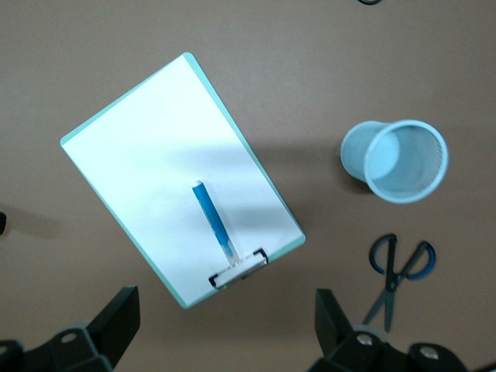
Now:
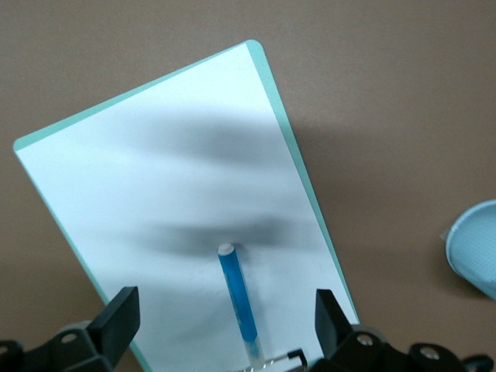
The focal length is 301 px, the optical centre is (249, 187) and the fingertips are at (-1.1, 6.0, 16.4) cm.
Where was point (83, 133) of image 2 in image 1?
[98, 127]
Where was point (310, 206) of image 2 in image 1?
[243, 145]
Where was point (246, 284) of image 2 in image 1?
[215, 206]
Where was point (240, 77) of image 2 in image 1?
[184, 76]
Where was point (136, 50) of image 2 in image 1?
[121, 72]
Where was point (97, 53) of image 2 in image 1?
[99, 78]
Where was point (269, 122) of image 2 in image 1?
[207, 101]
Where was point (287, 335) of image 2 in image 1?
[250, 238]
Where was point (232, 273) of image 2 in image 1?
[203, 198]
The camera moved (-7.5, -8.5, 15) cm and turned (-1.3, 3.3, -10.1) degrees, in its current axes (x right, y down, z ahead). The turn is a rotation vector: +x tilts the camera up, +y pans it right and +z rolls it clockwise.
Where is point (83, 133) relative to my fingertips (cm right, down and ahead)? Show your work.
Same point in image 1: (98, 127)
Lens distortion: small
With the camera's turn undone = (98, 127) rotated by (1.3, -3.3, 10.1) degrees = (89, 90)
Shift in y = 90 − 133 = -43 px
Pixels from centre = 90 − 187 = -97 px
Depth = (focal length × move down − pixels from centre × move ahead) / shift = (301 × (-8.5) − (-97) × 15) / (-43) = (-2558.5 − (-1455)) / (-43) = -1103.5 / (-43) = 25.7 cm
Right of the camera ≈ -14.4 cm
Down from the camera ≈ -4.6 cm
Offset = (right, down, depth) − fingertips = (-14.4, -4.6, 25.7) − (-1.1, 6.0, 16.4) = (-13.3, -10.6, 9.3) cm
Between the fingers? no
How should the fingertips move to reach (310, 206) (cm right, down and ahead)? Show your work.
Same point in image 1: (243, 145)
Lens distortion: small
With the camera's turn undone = (243, 145) rotated by (1.3, -3.3, 10.1) degrees = (234, 136)
Shift in x = 234 − 310 = -76 px
Pixels from centre = 234 − 249 = -15 px
Depth = (focal length × move right − pixels from centre × move ahead) / shift = (301 × (-7.5) − (-15) × 15) / (-76) = (-2257.5 − (-225)) / (-76) = -2032.5 / (-76) = 26.7 cm
Right of the camera = (x − centre x) × depth / focal length = (310 − 249) × 26.7 / 301 = 5.4 cm
Down from the camera = (y − centre y) × depth / focal length = (206 − 187) × 26.7 / 301 = 1.7 cm
Offset = (right, down, depth) − fingertips = (5.4, 1.7, 26.7) − (-1.1, 6.0, 16.4) = (6.5, -4.3, 10.3) cm
Between the fingers? no
